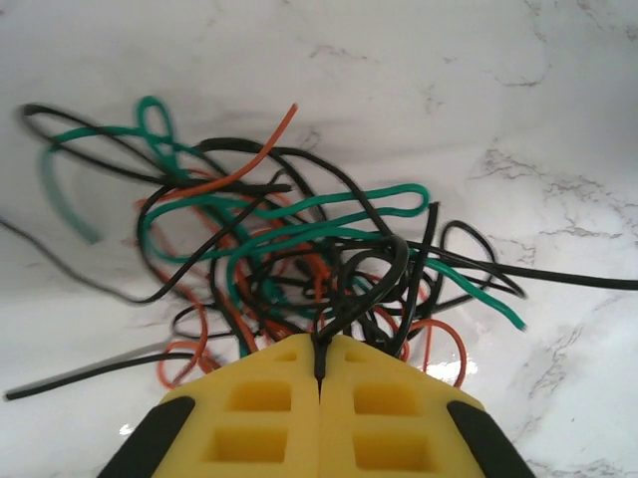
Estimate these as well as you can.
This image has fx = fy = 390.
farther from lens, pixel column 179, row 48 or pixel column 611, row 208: pixel column 611, row 208
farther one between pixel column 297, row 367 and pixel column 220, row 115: pixel column 220, row 115
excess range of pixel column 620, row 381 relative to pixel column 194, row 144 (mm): 48
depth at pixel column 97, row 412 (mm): 152
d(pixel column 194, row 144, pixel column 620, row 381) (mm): 239
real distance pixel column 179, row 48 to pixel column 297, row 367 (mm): 132
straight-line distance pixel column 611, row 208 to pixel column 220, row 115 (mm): 192
